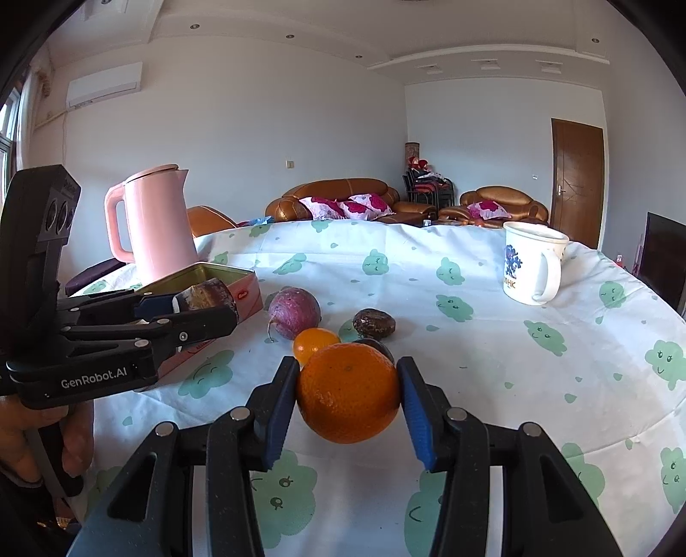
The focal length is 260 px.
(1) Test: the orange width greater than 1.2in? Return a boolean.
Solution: True
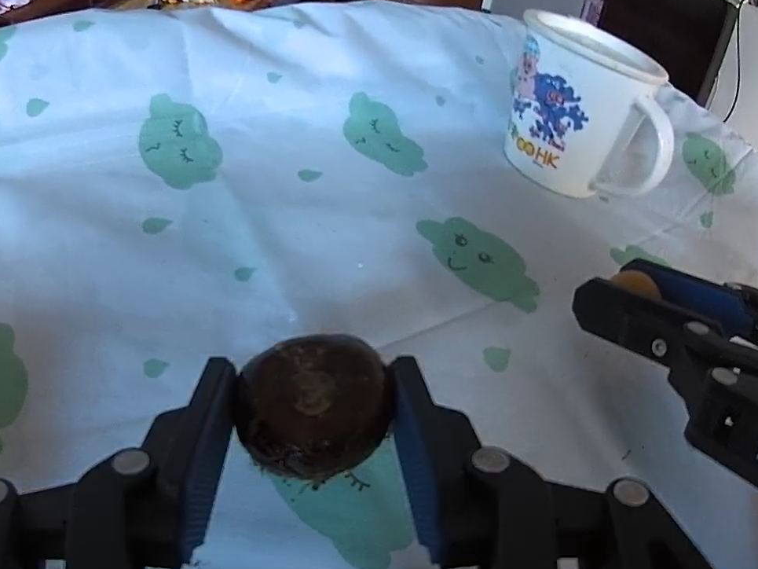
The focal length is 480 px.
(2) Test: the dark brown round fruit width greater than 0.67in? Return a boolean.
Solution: True
